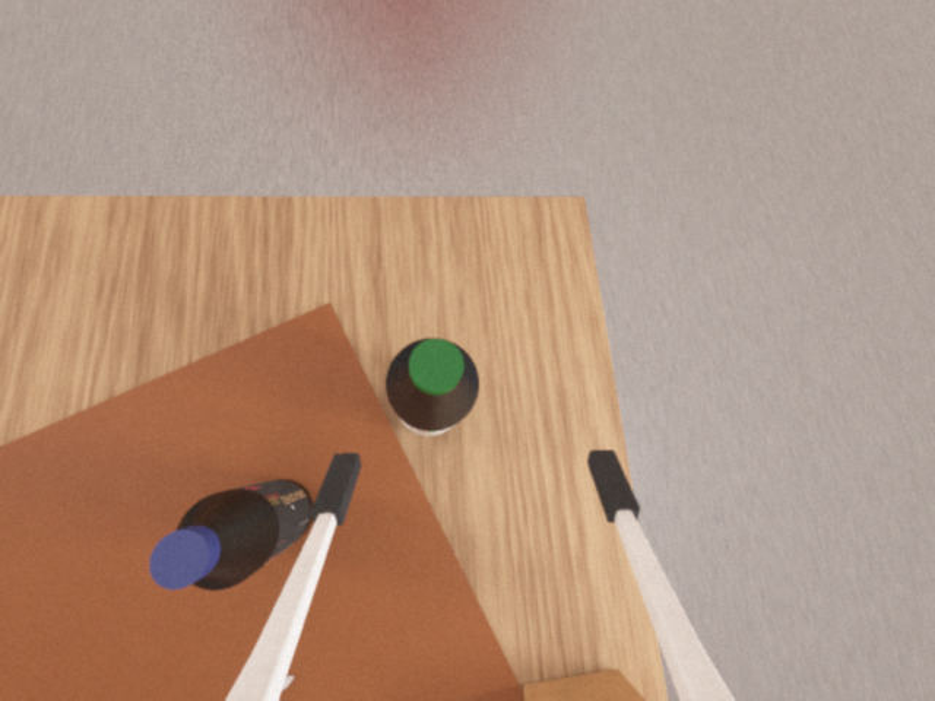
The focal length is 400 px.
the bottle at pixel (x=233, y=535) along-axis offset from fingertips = 52 mm
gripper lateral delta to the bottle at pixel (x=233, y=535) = 147 mm left
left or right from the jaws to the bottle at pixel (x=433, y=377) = left
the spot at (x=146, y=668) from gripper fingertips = 404 mm
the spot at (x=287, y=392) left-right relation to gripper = left
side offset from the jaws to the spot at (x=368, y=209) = 118 mm left
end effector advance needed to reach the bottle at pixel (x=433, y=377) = 76 mm
